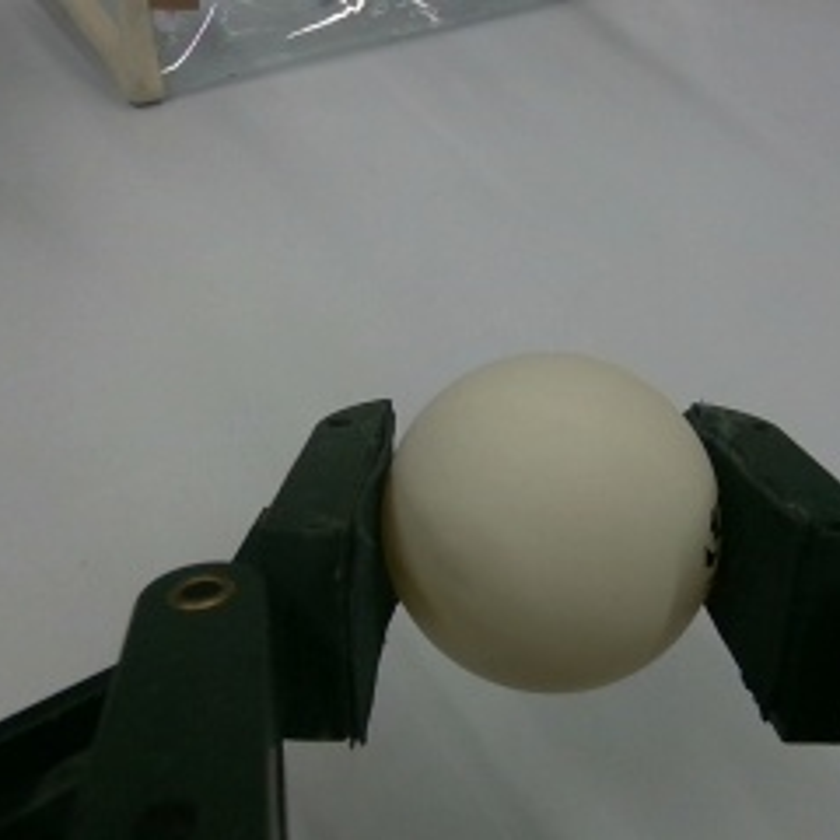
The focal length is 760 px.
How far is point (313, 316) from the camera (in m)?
0.202
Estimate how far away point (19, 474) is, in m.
0.166
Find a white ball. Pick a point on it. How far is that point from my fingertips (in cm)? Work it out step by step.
Where the fingertips would meet: pixel (538, 463), depth ≈ 11.2 cm
White ball: pixel (547, 505), depth ≈ 6.6 cm
Ahead = object depth - fingertip depth = 6.6 - 11.2 = -4.6 cm
Right of the fingertips ≈ -0.3 cm
Down from the fingertips ≈ 0.1 cm
Total distance = √(ahead² + right² + down²) = √((-4.6)² + (-0.3)² + 0.1²) = 4.6 cm
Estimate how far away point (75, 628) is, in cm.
14.8
